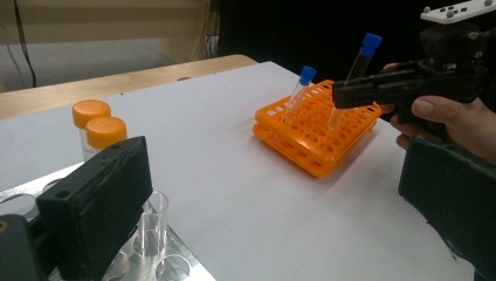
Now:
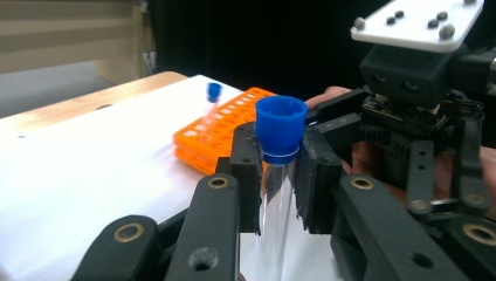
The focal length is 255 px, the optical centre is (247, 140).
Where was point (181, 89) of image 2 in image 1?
[254, 72]
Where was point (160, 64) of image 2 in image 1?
[223, 48]
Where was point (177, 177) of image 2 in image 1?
[252, 152]
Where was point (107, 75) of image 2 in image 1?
[168, 53]
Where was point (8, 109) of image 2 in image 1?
[85, 73]
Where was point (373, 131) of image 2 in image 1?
moved
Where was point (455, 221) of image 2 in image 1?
on the gripper
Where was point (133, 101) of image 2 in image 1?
[211, 77]
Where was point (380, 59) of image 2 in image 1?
moved
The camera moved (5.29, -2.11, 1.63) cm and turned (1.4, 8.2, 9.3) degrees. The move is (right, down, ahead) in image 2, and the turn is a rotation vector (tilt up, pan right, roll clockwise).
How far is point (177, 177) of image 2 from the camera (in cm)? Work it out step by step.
Same point in image 1: (252, 152)
Lens distortion: small
Without the rotation = (252, 152) rotated by (-1.4, -8.2, -9.3) degrees = (218, 160)
Shift in x = 218 - 177 = 41 px
Pixels from centre = 218 - 247 = -29 px
Depth = (focal length · move right - pixels from centre · move ahead) / shift = (255 · 5.29 - (-29) · 1.63) / 41 = (1348.95 - (-47.27)) / 41 = 1396.22 / 41 = 34.1 cm
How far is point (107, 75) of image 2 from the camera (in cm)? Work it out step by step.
Same point in image 1: (168, 53)
Lens distortion: small
Without the rotation = (168, 53) rotated by (-1.4, -8.2, -9.3) degrees = (113, 72)
Shift in x = 113 - 107 = 6 px, too small to triangulate
Depth ≈ 197.8 cm
